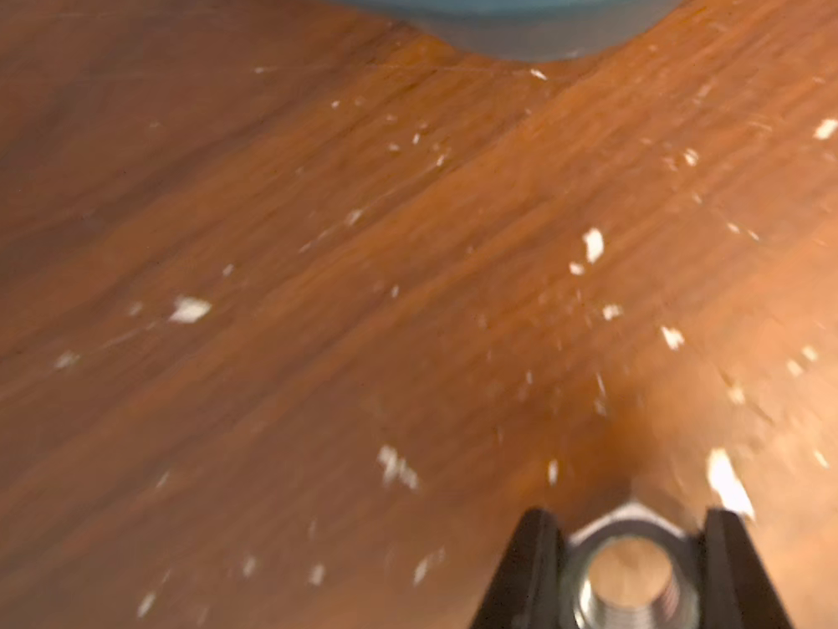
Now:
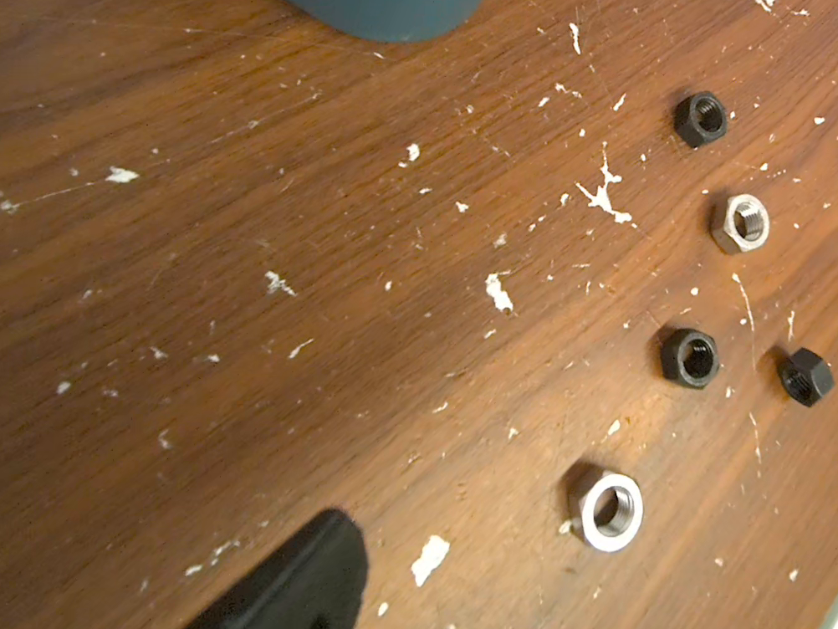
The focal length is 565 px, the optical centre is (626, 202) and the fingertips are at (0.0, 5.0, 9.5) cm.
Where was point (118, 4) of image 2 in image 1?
[168, 41]
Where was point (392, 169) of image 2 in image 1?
[560, 277]
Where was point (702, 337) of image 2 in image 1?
out of view
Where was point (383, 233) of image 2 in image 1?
[545, 387]
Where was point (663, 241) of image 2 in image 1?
out of view
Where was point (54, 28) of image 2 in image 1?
[95, 92]
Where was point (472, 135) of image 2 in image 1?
[693, 207]
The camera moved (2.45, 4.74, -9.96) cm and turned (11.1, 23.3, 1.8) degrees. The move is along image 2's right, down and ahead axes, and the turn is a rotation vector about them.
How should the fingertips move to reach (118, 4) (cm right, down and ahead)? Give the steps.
Match in image 1: (168, 41)
Lens distortion: small
With the camera's turn undone = (168, 41) rotated by (-11.1, -23.3, -1.8) degrees = (-408, 119)
Parallax in x = -408 - 118 = -526 px
Pixels from centre = -408 - 626 = -1034 px
Depth = (focal length · move right - pixels from centre · move ahead) / parallax = (565 · 2.45 - (-1034) · (-9.96)) / (-526) = (1384.25 - 10298.64) / (-526) = -8914.39 / (-526) = 16.9 cm
Right of the camera ≈ -15.2 cm
Down from the camera ≈ -5.6 cm
From the fingertips = (right, down, depth) - fingertips = (-15.2, -5.6, 16.9) - (0.0, 5.0, 9.5) = (-15.2, -10.6, 7.4) cm
Between the fingers? no
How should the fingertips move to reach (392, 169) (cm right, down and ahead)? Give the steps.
Match in image 1: (560, 277)
Lens distortion: small
With the camera's turn undone = (560, 277) rotated by (-11.1, -23.3, -1.8) degrees = (294, 422)
Parallax in y = 422 - 169 = 253 px
Pixels from centre = 422 - 202 = 220 px
Depth = (focal length · move down - pixels from centre · move ahead) / parallax = (565 · 4.74 - 220 · (-9.96)) / 253 = (2678.1 - (-2191.2)) / 253 = 4869.3 / 253 = 19.2 cm
Right of the camera = (x - centre x) · depth / focal length = (392 - 626) · 19.2 / 565 = -8.0 cm
Down from the camera = (y - centre y) · depth / focal length = (169 - 202) · 19.2 / 565 = -1.1 cm
From the fingertips = (right, down, depth) - fingertips = (-8.0, -1.1, 19.2) - (0.0, 5.0, 9.5) = (-8.0, -6.1, 9.7) cm
Between the fingers? no
